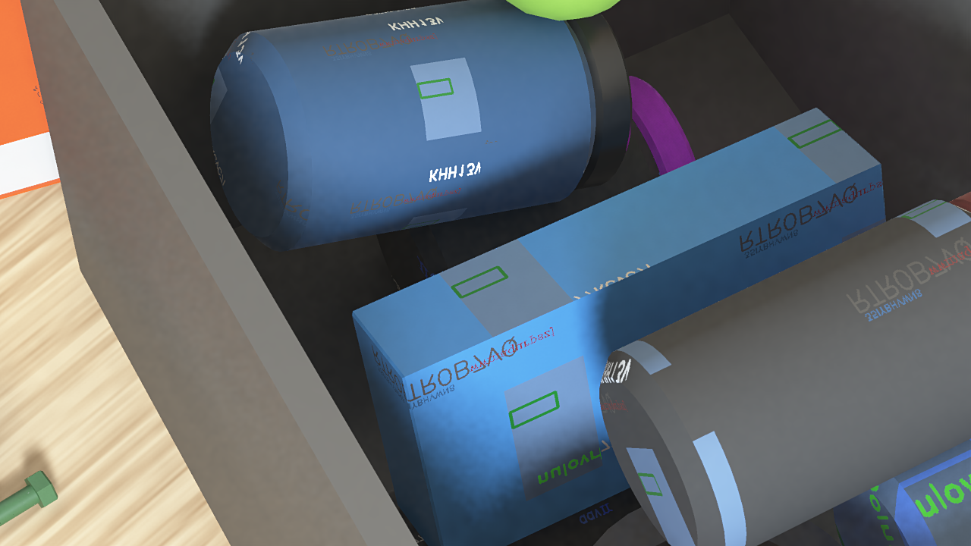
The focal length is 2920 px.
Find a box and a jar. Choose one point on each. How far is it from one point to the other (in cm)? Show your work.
Box: pixel (571, 297), depth ≈ 93.5 cm
Jar: pixel (414, 119), depth ≈ 98.4 cm
Gap across the image ≈ 7.9 cm
Depth gap = 98.4 - 93.5 = 4.9 cm
Straight-line distance = √(gap across the image² + depth gap²) = √(7.9² + 4.9²) = 9.3 cm
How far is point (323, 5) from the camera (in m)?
1.065
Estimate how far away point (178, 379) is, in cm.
102.5
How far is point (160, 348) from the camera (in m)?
1.034
